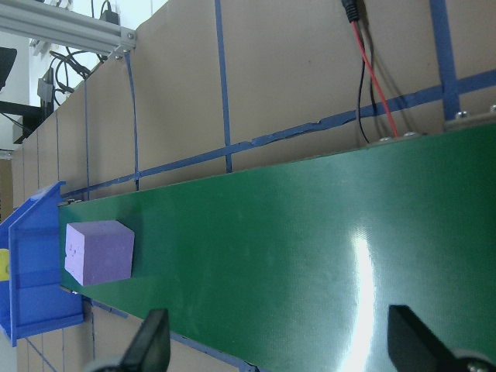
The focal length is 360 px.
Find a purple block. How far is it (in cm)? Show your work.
Position in the image: (98, 247)
Opposite edges: (99, 221), (99, 283)
Span in the image = 283 - 221 = 62 px
Real span: about 7.9 cm
Distance = focal length * real span / span in the image = 360 * 7.9 / 62 = 45.9 cm
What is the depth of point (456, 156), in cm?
17.1
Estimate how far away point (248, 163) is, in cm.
38.6
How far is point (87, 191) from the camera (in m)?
0.776
